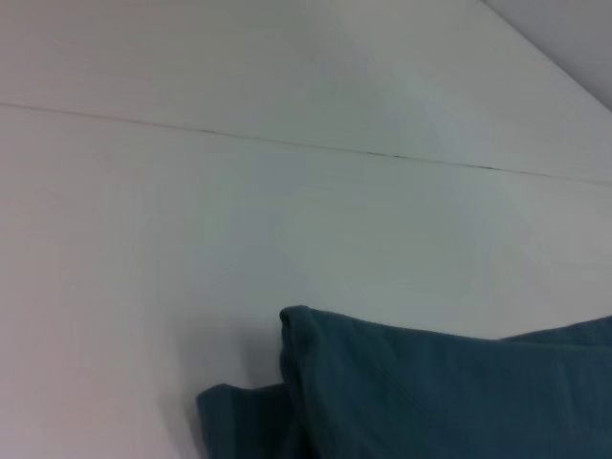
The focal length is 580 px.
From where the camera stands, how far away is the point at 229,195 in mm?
359

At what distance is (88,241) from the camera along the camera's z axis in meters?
0.285

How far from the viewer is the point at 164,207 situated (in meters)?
0.327

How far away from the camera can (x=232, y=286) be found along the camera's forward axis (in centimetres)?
30.3

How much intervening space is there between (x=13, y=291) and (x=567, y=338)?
0.326 meters

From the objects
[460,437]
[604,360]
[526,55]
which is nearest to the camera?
[460,437]

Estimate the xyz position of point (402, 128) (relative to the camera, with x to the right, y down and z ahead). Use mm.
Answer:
(96, -98, 545)

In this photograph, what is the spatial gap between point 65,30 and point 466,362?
0.355m

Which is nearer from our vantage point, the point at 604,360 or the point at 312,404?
the point at 312,404

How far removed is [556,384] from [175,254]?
229 millimetres

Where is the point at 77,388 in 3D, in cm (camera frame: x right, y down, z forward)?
(-8.6, 6.0, 22.8)

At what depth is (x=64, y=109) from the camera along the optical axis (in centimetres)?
35.5

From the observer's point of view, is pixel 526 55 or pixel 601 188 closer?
pixel 601 188

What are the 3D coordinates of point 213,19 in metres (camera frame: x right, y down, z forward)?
(-0.081, -0.201, 0.552)

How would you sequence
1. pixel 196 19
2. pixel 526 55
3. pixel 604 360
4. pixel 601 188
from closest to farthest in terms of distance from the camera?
pixel 604 360
pixel 196 19
pixel 601 188
pixel 526 55

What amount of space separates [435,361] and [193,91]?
10.43 inches

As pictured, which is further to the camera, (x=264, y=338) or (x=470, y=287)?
(x=470, y=287)

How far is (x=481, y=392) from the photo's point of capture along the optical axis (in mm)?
306

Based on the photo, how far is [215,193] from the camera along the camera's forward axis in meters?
0.355

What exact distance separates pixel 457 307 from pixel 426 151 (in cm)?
20.0

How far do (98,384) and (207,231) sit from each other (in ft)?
0.377

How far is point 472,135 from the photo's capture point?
60.8cm

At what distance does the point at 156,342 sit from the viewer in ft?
0.845
